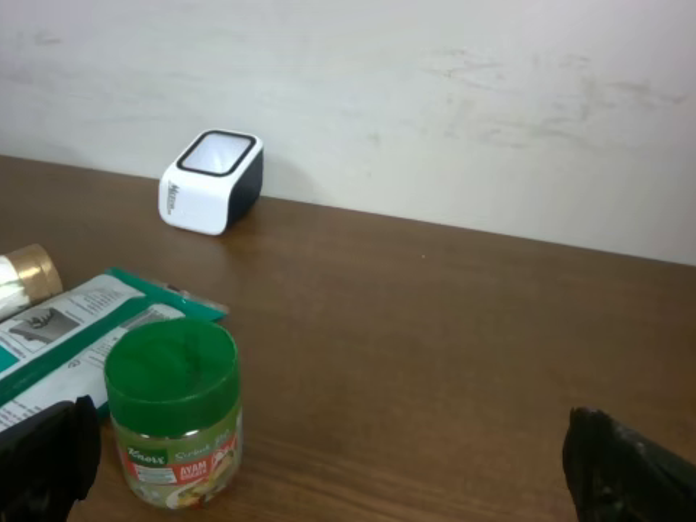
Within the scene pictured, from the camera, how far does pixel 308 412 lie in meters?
0.321

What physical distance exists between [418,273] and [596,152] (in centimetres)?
25.3

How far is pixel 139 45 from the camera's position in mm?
587

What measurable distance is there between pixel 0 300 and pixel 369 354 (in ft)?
0.951

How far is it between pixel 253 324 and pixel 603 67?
449mm

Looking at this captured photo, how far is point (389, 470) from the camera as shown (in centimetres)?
28.9

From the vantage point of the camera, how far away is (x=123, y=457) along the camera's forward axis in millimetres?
232

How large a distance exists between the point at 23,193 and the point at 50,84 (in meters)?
0.168

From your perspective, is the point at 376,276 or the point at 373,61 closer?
the point at 376,276

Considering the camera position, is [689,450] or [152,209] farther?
[152,209]

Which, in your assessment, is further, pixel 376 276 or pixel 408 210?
pixel 408 210

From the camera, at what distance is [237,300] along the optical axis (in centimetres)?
42.7

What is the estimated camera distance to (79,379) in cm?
30.2

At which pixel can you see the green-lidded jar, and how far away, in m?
(174, 413), 0.212 m

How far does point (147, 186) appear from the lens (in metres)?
0.641

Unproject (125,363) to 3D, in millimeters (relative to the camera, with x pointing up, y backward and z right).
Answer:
(-50, -225, -110)

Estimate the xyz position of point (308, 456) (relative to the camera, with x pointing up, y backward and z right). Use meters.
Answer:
(-0.121, -0.290, -0.025)

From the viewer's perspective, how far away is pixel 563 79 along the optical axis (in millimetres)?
521
